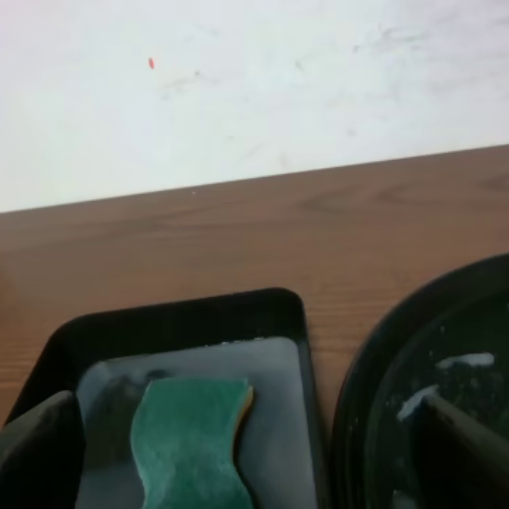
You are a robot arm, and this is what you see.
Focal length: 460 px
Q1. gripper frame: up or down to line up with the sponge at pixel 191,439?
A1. down

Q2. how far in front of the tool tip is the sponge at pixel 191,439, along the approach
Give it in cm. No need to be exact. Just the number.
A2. 11

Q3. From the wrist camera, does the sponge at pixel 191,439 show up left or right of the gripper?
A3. left

